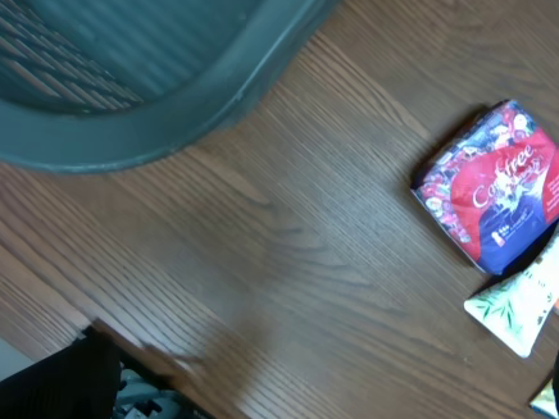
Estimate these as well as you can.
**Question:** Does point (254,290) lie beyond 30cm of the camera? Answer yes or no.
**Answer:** yes

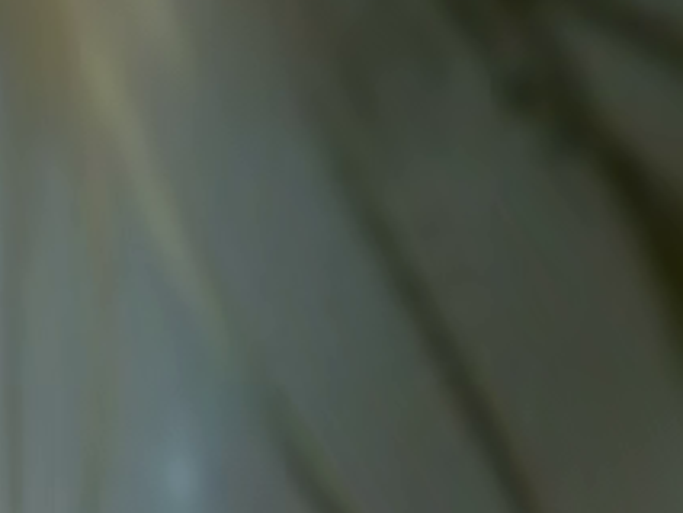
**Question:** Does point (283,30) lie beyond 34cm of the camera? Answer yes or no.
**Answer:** no

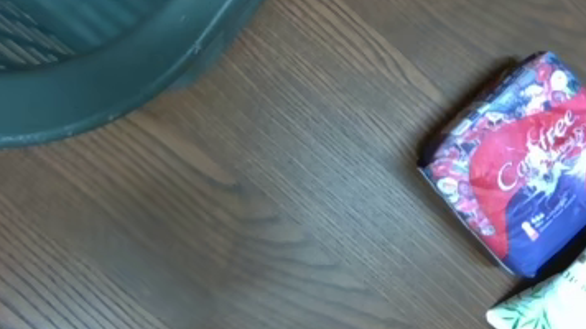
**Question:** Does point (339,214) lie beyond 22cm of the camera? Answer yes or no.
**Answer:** yes

